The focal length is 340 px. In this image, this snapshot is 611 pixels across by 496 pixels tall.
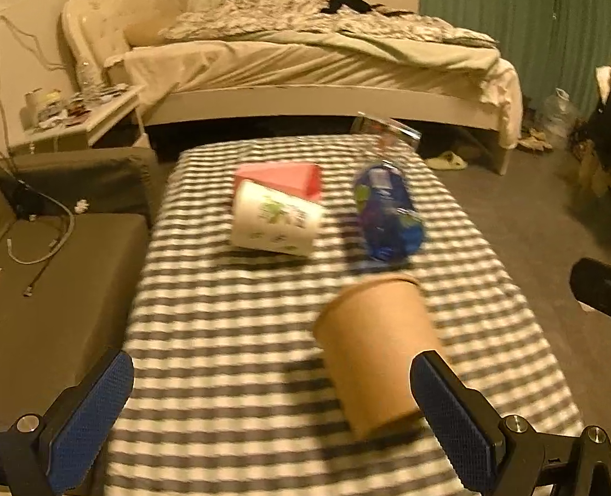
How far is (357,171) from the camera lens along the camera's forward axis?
48.9 cm

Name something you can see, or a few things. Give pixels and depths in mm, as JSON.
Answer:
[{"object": "brown paper cup", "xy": [374, 353], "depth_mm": 196}, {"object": "bed", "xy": [311, 63], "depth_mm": 1255}, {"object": "checked tablecloth", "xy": [229, 375], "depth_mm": 246}]

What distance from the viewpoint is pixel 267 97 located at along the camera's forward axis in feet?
4.347

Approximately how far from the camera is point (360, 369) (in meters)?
0.196

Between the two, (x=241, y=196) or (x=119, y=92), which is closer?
(x=241, y=196)

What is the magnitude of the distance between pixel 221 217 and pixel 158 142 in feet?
4.937

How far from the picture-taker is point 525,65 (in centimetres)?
244.6

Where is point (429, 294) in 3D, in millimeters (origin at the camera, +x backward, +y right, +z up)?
(-315, 123, -45)

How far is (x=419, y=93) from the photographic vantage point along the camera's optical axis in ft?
4.336

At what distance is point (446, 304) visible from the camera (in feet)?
1.001

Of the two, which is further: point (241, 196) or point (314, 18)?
point (314, 18)

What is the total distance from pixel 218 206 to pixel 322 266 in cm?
16.0

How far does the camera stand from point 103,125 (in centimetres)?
93.9

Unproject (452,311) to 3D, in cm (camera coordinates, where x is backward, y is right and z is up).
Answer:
(-30.0, 14.3, -5.9)

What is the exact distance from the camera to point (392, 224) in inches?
12.34

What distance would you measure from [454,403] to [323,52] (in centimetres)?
142.8

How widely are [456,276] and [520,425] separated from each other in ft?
0.943

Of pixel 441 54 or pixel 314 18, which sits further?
pixel 314 18
